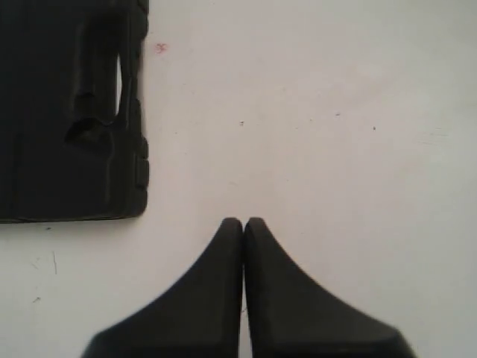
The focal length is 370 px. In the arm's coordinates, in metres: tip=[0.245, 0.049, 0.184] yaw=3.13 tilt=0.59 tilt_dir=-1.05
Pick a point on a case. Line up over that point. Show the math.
Case: at (68, 112)
Spot straight below the gripper: (311, 237)
Gap right in the image ~ -0.219 m
Gap up in the image ~ 0.110 m
Image right, in the arm's axes = (cos(yaw), sin(yaw)) = (cos(3.13), sin(3.13)) = (-1.000, 0.012)
Image up, in the arm's axes = (-sin(yaw), cos(yaw)) = (-0.012, -1.000)
Move = gap right * image right + gap up * image up = -0.219 * (-1.000, 0.012) + 0.110 * (-0.012, -1.000) = (0.218, -0.113) m
Target = tip + move = (0.245, 0.049) + (0.218, -0.113) = (0.463, -0.064) m
Length of the move = sqrt(0.218**2 + (-0.113)**2) = 0.246 m
Lined up before the move (within 0.02 m)? 0.246 >= 0.02, so no
